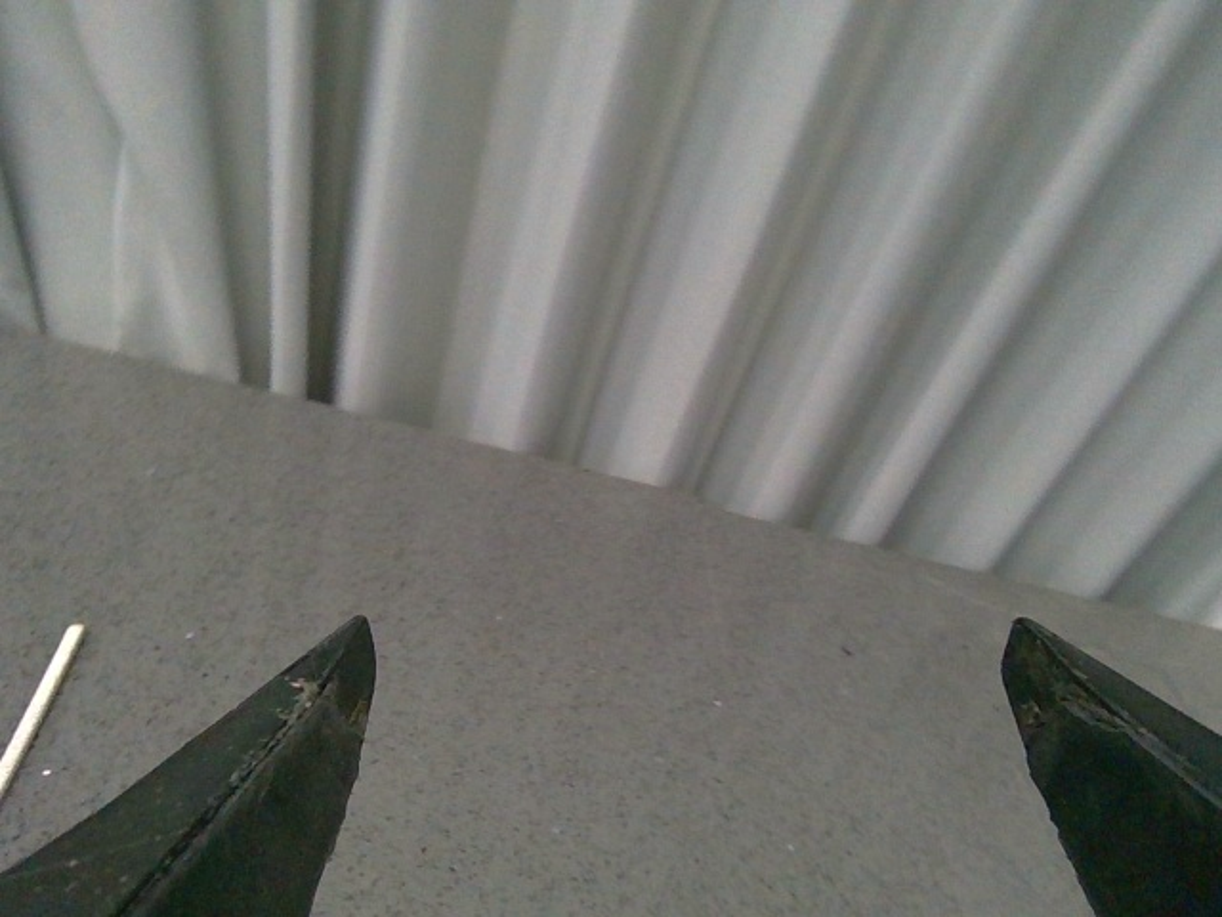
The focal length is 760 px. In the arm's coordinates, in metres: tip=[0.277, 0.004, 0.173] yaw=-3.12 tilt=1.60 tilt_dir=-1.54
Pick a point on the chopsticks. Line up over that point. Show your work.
Chopsticks: at (42, 709)
Spot straight below the gripper: below the image
Gap right in the image: about -0.217 m
Gap up in the image: about 0.181 m
Image right, in the arm's axes = (cos(yaw), sin(yaw)) = (cos(-3.12), sin(-3.12)) = (-1.000, -0.022)
Image up, in the arm's axes = (-sin(yaw), cos(yaw)) = (0.022, -1.000)
Move = gap right * image right + gap up * image up = -0.217 * (-1.000, -0.022) + 0.181 * (0.022, -1.000) = (0.221, -0.176) m
New position = tip + move = (0.277, 0.004) + (0.221, -0.176) = (0.498, -0.172) m
Length of the move = sqrt(0.221^2 + (-0.176)^2) = 0.283 m
Lined up already (within 0.02 m)? 0.283 >= 0.02, so no
